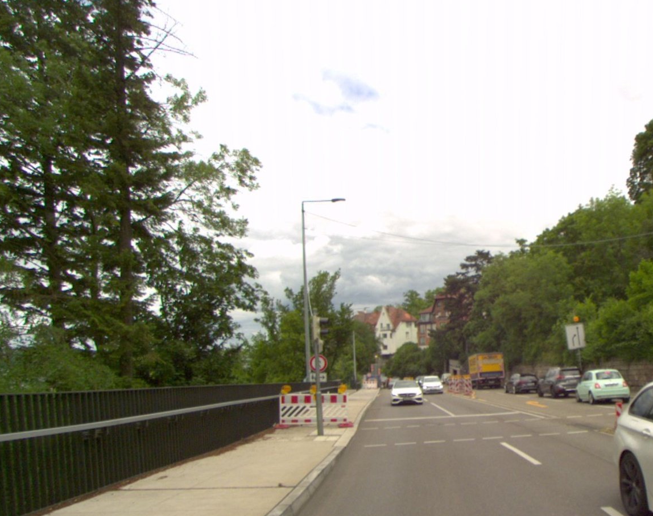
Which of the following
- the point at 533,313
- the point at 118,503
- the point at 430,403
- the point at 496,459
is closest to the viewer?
the point at 118,503

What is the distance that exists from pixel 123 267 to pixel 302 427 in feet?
21.6

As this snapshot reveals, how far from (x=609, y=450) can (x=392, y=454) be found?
6473 mm

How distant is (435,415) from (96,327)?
12.0 meters

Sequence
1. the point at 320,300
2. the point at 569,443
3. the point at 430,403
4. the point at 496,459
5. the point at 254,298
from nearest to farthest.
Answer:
1. the point at 496,459
2. the point at 569,443
3. the point at 254,298
4. the point at 430,403
5. the point at 320,300

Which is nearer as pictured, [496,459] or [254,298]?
[496,459]

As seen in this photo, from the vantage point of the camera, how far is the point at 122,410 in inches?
322

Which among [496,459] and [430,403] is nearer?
[496,459]

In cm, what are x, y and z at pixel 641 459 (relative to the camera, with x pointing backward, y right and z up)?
(-402, 287, -178)

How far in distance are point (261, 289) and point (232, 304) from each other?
279cm

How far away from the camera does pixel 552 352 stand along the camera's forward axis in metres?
39.4

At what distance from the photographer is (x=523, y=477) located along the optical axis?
7.27m

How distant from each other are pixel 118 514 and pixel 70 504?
1.99ft

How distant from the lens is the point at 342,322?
36852mm

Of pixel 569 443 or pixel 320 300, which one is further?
pixel 320 300

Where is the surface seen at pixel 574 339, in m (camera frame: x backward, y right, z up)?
(-30.89, 15.88, -4.77)

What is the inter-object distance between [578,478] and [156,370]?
1473 centimetres

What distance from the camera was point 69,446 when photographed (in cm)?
697

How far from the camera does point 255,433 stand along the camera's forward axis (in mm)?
14654

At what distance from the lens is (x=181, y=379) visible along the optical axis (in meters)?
18.5

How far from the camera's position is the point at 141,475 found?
329 inches

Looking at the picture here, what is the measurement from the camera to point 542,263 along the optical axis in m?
43.6

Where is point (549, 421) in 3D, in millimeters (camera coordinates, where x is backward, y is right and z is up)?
(-14806, 6954, -4962)
